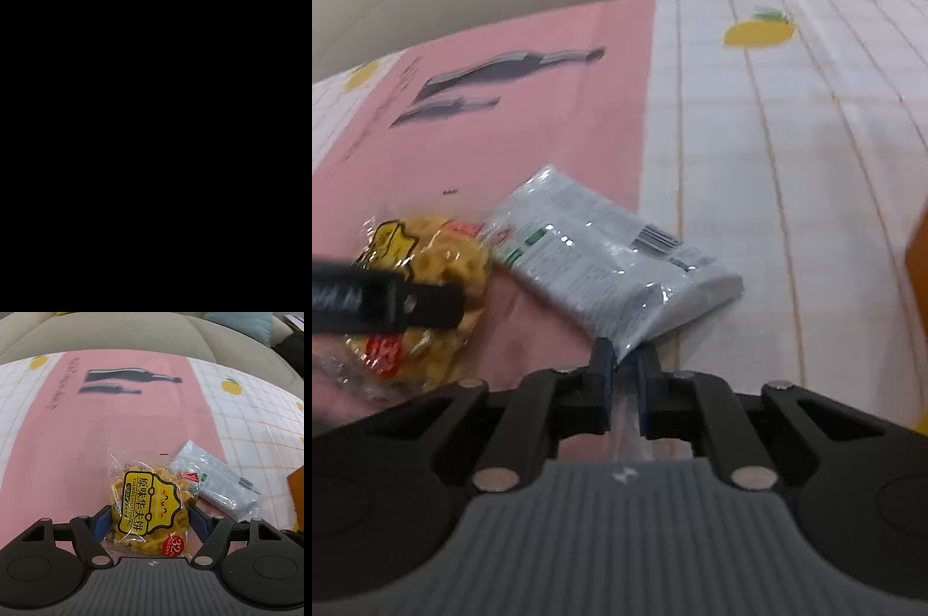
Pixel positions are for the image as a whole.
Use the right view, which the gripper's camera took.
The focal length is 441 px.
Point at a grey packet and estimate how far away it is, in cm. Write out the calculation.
Position in the image: (610, 250)
Edges: (567, 315), (643, 220)
Size in the image = sqrt((643 - 567)^2 + (315 - 220)^2) = 122 px
Actual size: about 4.7 cm
Depth = focal length * actual size / size in the image = 441 * 4.7 / 122 = 17.0 cm
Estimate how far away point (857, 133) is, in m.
0.22
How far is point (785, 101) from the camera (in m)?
0.25
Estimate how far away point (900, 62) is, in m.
0.26
